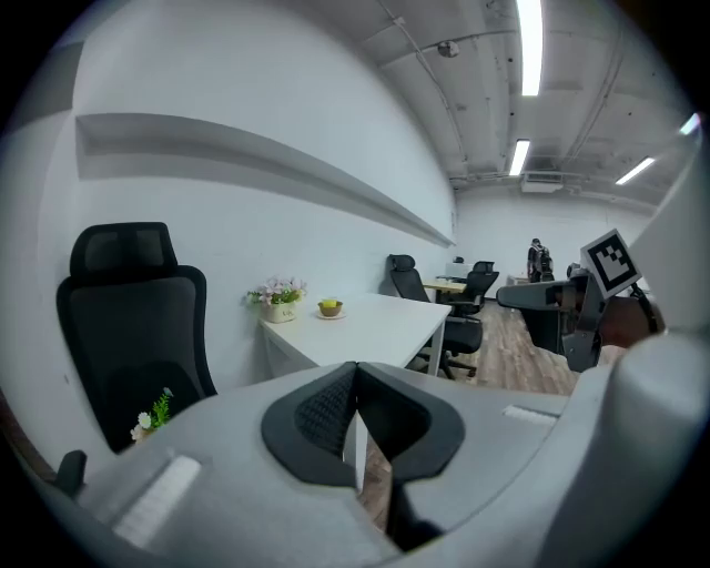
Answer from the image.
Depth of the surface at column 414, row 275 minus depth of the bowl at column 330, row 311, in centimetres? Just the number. 85
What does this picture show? A wide-angle view past a robot's black gripper shows an office with a white table, black chairs and a person in the background.
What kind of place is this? It is an indoor office space with white walls, a wood-look floor and long ceiling lights.
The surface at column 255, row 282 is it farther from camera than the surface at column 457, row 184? no
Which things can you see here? I can see black office chairs, white tables, potted flowers, a small bowl with something yellow in it, a black-and-white square marker, a person and ceiling lights.
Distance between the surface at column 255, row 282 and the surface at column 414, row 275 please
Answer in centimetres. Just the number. 135
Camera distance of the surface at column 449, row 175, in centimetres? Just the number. 334
